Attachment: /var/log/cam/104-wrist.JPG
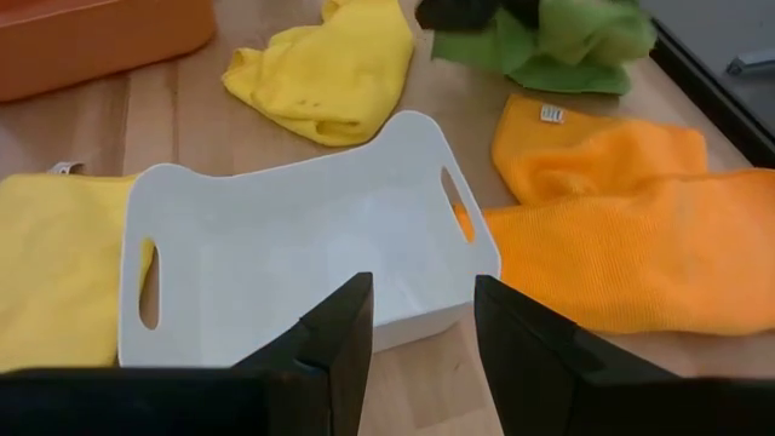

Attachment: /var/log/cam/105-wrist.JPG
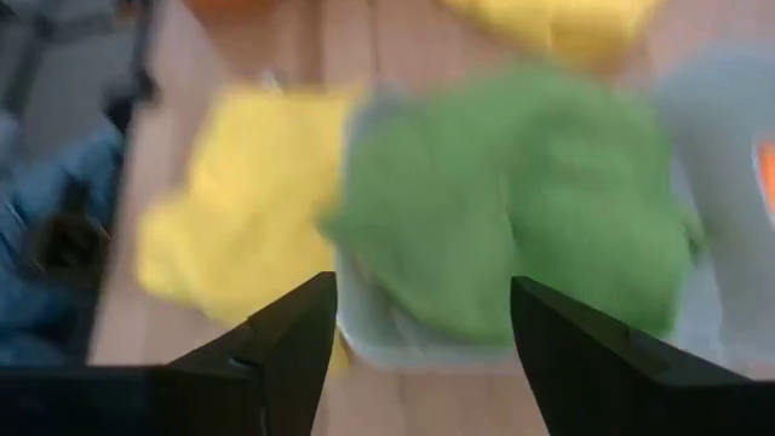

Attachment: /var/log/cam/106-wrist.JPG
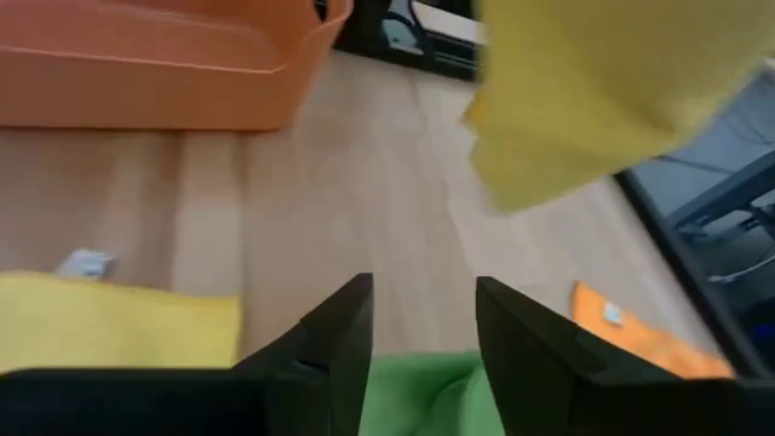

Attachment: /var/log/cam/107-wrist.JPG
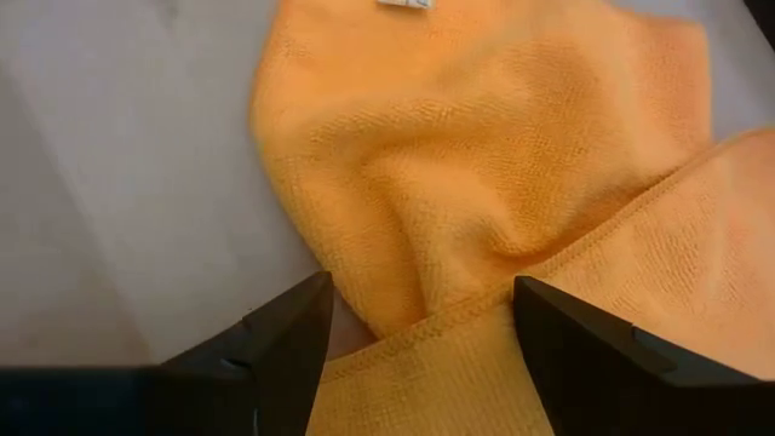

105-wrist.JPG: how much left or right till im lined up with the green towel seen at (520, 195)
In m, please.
0.048m right
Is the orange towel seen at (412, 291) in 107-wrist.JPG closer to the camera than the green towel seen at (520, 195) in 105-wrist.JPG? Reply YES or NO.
YES
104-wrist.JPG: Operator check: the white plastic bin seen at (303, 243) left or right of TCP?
left
